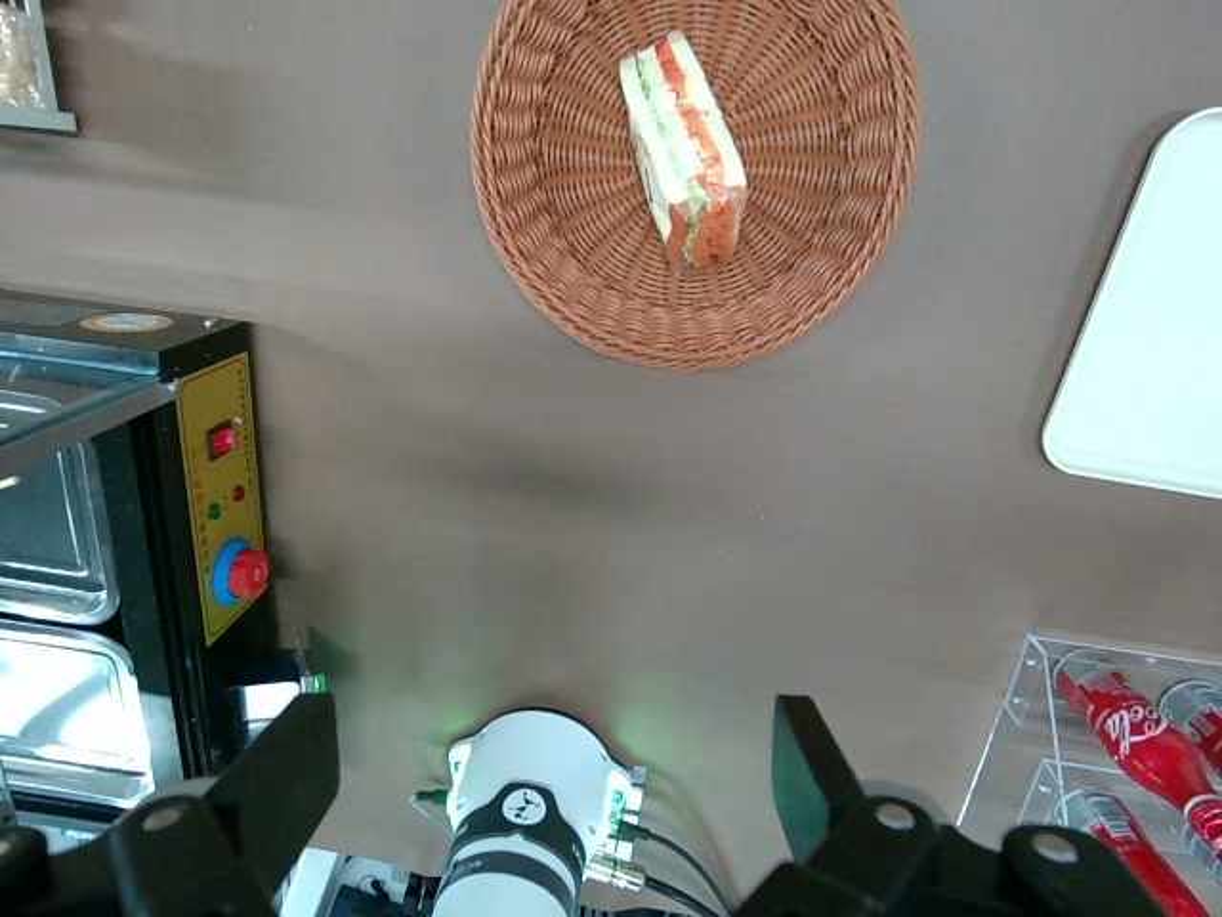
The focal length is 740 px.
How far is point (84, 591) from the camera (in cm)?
60.1
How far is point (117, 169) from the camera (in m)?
0.571
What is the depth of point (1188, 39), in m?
0.479
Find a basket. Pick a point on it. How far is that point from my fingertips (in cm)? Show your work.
Where the fingertips would meet: at (561, 706), depth ≈ 16.3 cm
Basket: at (552, 230), depth ≈ 54.9 cm
Forward = object depth - fingertip depth = 54.9 - 16.3 = 38.6 cm
Right of the fingertips ≈ -3.5 cm
Down from the fingertips ≈ -22.9 cm
Total distance = sqrt(forward^2 + right^2 + down^2) = sqrt(38.6^2 + (-3.5)^2 + (-22.9)^2) = 45.0 cm
